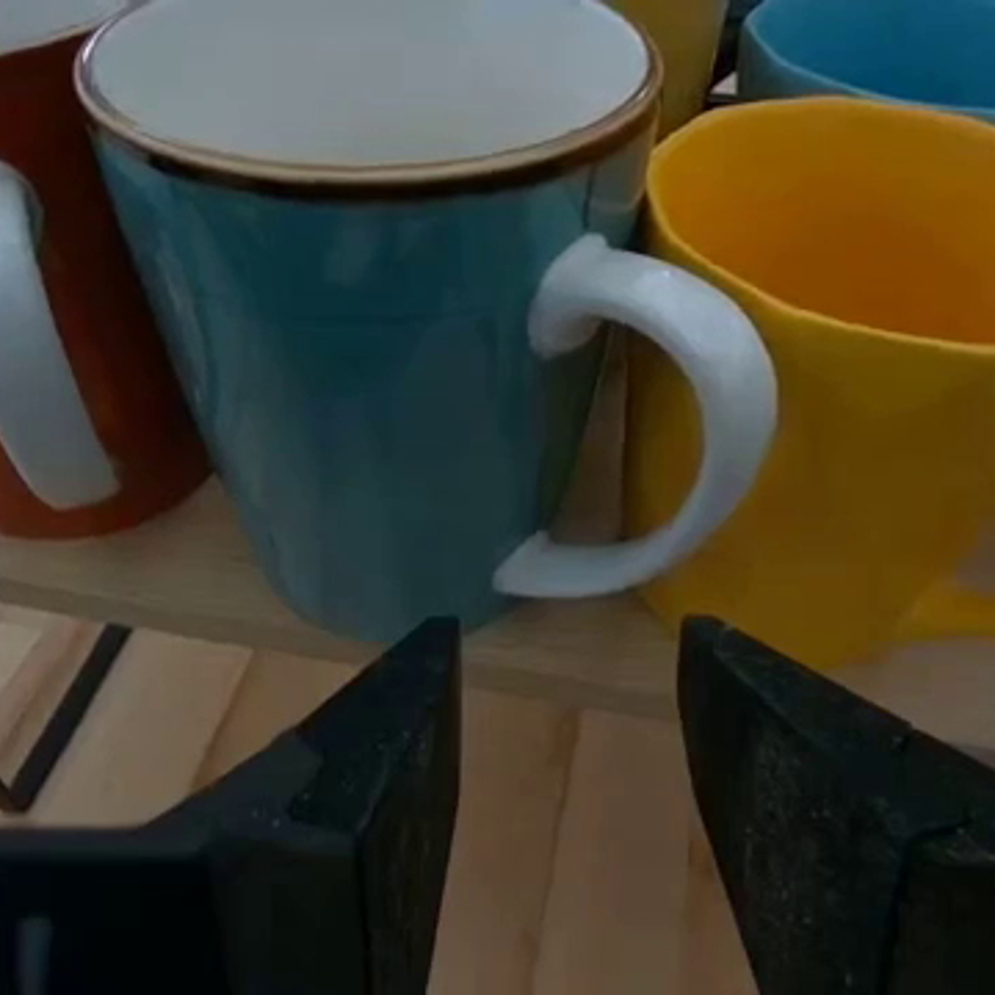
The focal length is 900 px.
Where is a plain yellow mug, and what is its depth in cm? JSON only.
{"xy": [907, 360], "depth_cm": 12.5}
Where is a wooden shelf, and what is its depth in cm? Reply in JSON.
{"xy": [161, 565], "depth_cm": 22.2}
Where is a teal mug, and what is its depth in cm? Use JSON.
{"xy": [355, 305], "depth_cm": 12.8}
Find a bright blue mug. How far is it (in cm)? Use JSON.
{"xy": [935, 67], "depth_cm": 23.4}
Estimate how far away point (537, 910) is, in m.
0.299
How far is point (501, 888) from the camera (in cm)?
30.4
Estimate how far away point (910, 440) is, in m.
0.134
